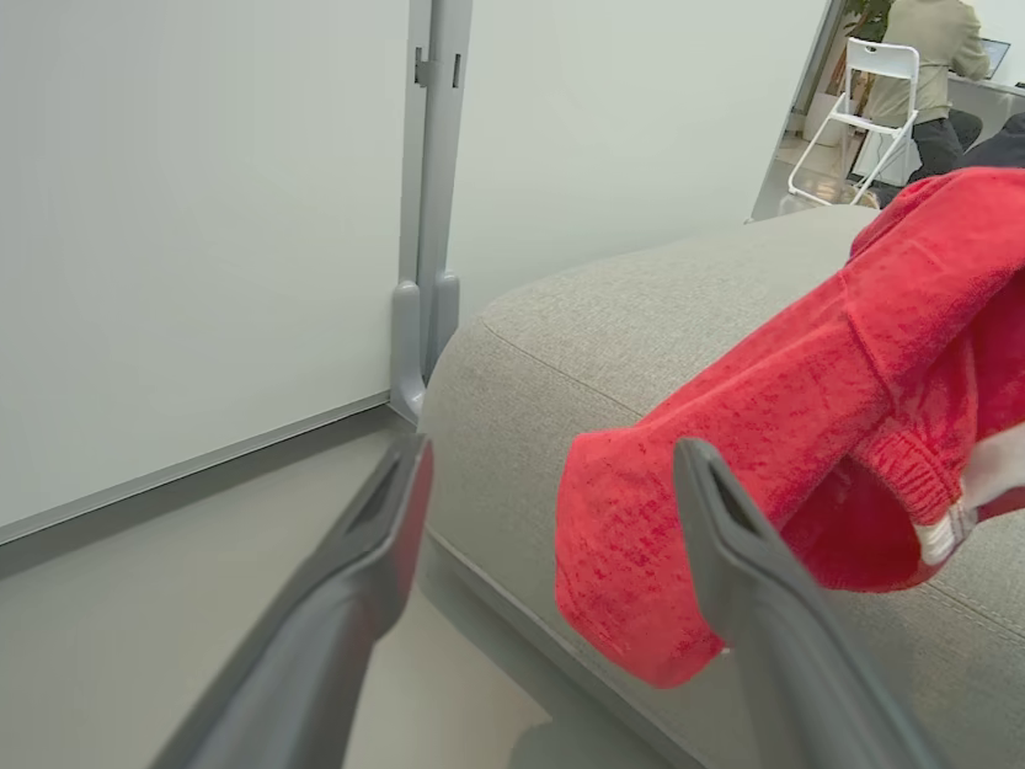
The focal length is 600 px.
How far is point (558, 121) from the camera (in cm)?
82.4
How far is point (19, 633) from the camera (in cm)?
53.2
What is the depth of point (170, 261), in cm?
54.2
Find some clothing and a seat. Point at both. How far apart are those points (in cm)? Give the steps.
Clothing: pixel (929, 398), depth ~ 18.7 cm
Seat: pixel (880, 59), depth ~ 254.1 cm
Gap in the image plane ~ 209.0 cm
Depth gap = 254.1 - 18.7 = 235.4 cm
Total distance = sqrt(gap in the image plane**2 + depth gap**2) = sqrt(209.0**2 + 235.4**2) = 314.8 cm
